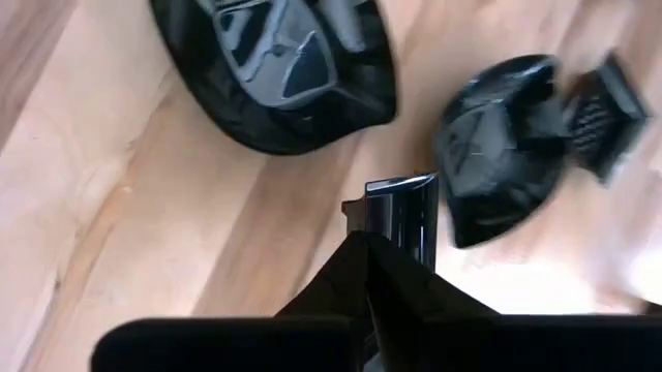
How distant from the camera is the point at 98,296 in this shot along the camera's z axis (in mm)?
144

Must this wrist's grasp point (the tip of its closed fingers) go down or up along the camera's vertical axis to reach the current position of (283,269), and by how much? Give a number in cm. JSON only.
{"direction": "down", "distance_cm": 2.2}

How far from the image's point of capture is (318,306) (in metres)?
0.060

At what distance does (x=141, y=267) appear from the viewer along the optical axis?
147 mm

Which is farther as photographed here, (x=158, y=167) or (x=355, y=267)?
(x=158, y=167)

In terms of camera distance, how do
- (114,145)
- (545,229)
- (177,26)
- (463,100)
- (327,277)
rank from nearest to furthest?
(327,277) < (177,26) < (114,145) < (463,100) < (545,229)

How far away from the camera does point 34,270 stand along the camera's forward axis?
0.443ft

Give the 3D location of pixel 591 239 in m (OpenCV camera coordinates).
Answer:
(0.184, 0.038, 0.241)

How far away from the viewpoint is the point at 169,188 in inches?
5.72

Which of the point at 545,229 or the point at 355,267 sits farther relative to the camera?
the point at 545,229

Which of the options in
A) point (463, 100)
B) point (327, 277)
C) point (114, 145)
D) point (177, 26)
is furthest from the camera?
point (463, 100)

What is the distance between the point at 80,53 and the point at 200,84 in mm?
54

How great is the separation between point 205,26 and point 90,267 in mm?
111

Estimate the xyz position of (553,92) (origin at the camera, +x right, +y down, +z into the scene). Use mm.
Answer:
(118, -52, 181)

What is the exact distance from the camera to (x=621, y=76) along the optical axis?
0.692 feet

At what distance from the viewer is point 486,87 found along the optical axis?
0.167 meters

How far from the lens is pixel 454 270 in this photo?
202mm

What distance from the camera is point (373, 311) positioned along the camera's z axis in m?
0.089

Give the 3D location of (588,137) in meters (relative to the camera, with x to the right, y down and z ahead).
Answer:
(0.159, -0.031, 0.210)

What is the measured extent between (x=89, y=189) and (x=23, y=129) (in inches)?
1.22

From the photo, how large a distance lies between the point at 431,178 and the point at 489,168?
0.148 feet

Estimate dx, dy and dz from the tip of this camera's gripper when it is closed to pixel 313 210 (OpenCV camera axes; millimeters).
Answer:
(-22, -7, 59)

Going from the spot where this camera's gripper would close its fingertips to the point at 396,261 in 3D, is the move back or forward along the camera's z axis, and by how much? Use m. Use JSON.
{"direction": "back", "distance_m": 0.029}

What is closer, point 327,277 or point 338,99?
point 327,277

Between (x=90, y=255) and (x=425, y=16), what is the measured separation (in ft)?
0.640

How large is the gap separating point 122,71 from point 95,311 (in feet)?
0.338

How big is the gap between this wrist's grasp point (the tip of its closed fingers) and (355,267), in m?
0.032
